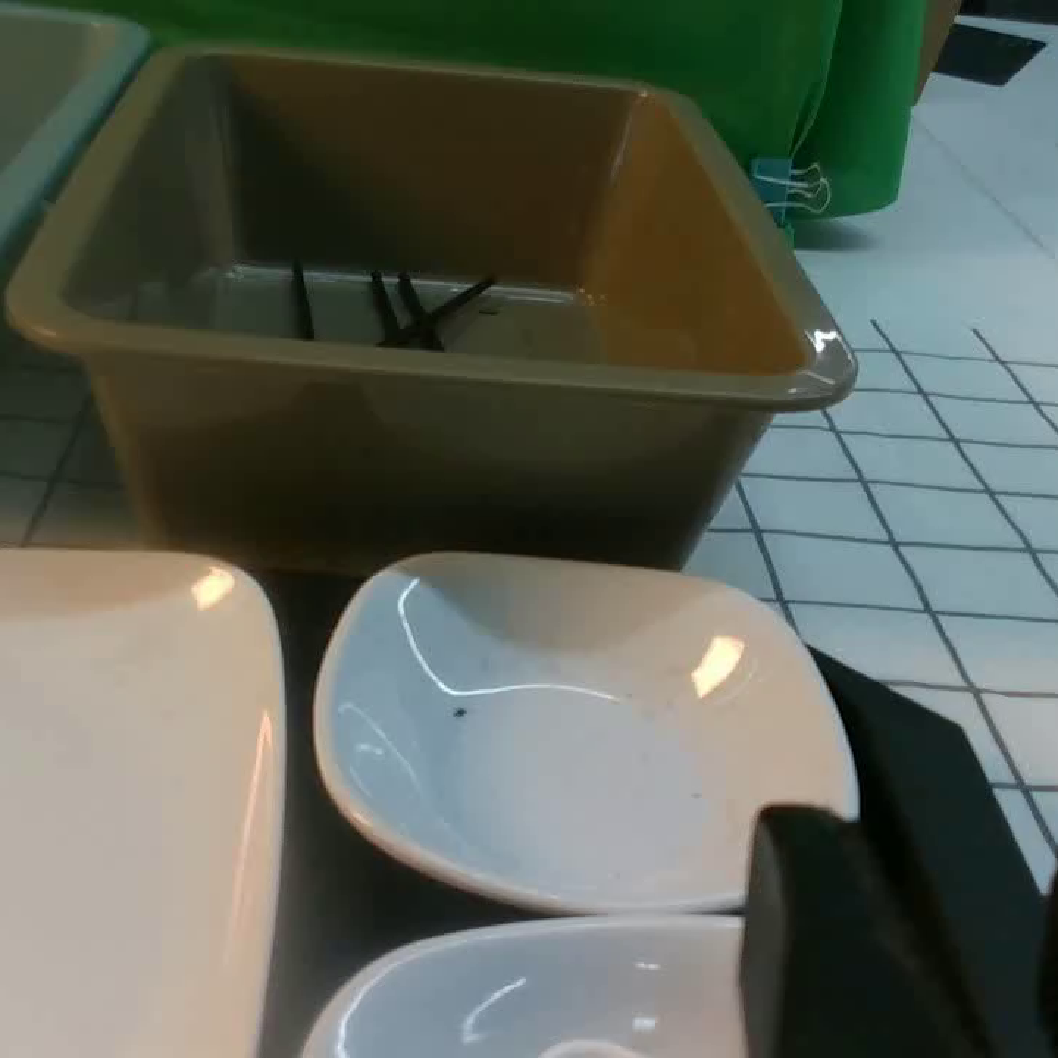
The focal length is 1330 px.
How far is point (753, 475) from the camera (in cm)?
50.7
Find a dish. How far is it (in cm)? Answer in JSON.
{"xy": [570, 707], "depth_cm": 37.4}
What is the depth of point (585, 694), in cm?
37.9
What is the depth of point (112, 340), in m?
0.345
